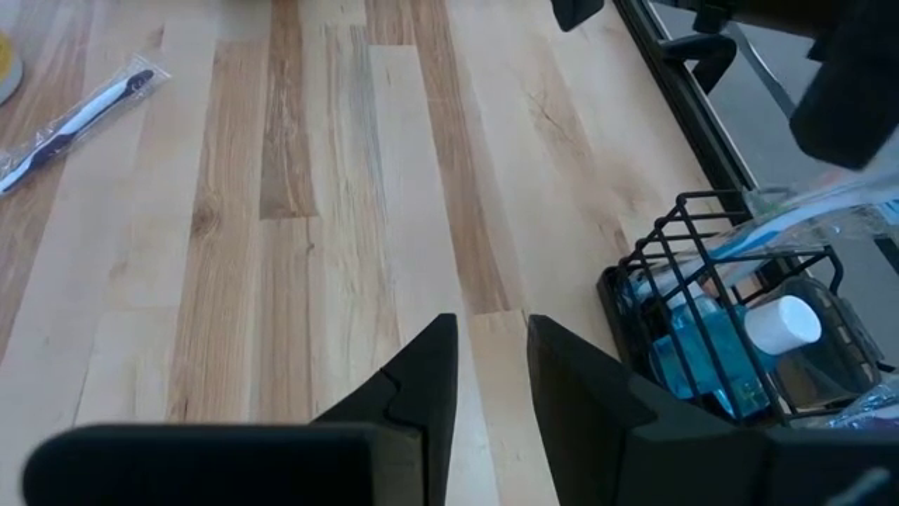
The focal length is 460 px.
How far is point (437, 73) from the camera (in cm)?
40.6
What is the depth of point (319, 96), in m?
0.377
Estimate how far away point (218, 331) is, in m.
0.273
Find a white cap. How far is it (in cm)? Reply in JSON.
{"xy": [781, 322], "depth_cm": 20.5}
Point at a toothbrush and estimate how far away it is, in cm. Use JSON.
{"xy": [114, 96], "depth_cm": 34.6}
